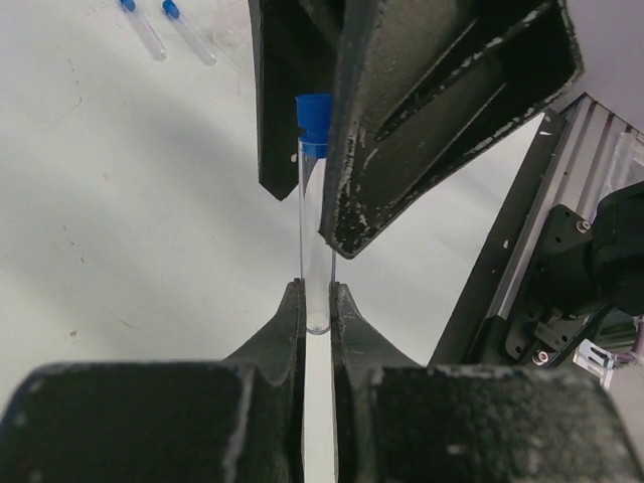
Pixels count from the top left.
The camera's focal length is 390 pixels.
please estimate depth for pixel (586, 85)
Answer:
0.535 metres
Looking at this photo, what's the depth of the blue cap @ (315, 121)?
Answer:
0.109 metres
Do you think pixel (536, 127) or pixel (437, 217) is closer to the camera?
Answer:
pixel (437, 217)
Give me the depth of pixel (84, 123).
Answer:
0.348 metres
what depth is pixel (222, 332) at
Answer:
0.313 metres
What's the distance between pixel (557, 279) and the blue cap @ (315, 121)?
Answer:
0.351 metres
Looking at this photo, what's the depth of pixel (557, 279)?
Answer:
0.370 metres
